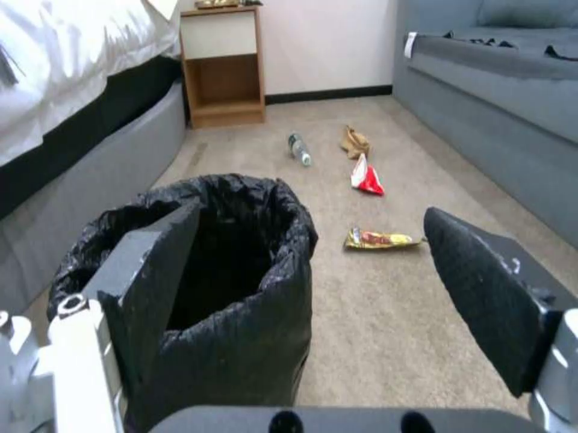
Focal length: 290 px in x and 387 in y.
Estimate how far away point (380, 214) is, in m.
0.89
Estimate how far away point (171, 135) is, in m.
1.25
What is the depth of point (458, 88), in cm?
111.2
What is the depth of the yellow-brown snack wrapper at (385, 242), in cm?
73.8
